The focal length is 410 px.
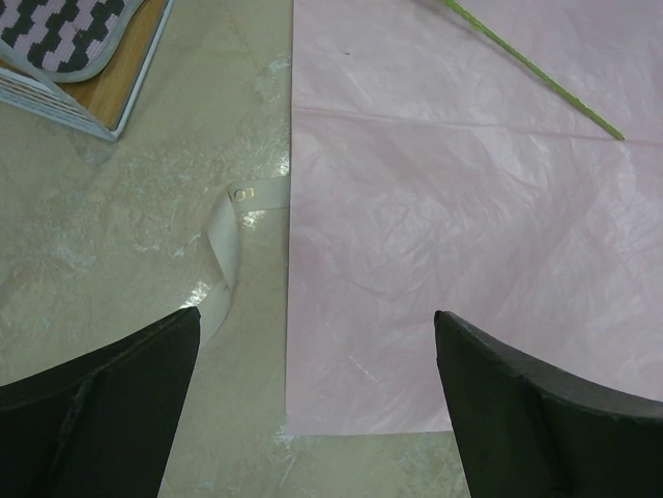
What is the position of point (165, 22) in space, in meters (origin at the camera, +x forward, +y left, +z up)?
(0.317, 0.137, 0.182)

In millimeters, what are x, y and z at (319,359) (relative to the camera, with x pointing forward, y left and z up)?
(331, 15, -88)

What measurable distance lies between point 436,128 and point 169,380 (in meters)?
0.309

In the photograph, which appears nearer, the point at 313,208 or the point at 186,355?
the point at 186,355

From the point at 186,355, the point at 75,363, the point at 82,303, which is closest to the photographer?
the point at 75,363

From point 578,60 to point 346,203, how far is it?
0.882 feet

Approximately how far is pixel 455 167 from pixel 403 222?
7.0cm

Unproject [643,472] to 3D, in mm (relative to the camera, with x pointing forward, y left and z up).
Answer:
(53, -41, -29)

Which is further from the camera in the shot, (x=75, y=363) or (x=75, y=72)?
(x=75, y=72)

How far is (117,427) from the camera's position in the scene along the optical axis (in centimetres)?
9.2

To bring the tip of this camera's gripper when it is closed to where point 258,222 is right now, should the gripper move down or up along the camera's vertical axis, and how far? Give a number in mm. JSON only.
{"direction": "up", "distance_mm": 49}

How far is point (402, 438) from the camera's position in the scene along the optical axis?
0.344 metres

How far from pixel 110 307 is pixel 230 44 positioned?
0.755 ft

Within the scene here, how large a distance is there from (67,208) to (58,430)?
286 millimetres

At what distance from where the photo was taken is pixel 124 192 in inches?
12.23

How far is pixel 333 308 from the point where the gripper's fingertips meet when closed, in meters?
0.186

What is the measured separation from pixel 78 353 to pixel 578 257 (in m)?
0.435

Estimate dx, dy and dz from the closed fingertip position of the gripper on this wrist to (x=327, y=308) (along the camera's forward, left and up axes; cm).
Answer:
(18.4, 0.0, -2.2)

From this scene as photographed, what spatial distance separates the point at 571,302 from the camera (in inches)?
14.73

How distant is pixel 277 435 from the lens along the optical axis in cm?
32.6

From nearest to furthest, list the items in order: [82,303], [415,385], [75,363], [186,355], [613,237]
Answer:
[75,363]
[186,355]
[82,303]
[415,385]
[613,237]

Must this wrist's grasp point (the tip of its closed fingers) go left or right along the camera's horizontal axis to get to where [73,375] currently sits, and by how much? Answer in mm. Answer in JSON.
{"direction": "left", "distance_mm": 48}

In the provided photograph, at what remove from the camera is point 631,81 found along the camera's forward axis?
39.1 cm

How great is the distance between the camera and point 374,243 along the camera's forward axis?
0.341 metres

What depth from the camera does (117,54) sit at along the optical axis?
29.8 cm

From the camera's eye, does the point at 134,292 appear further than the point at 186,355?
Yes

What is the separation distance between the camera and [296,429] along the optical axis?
32.8 cm
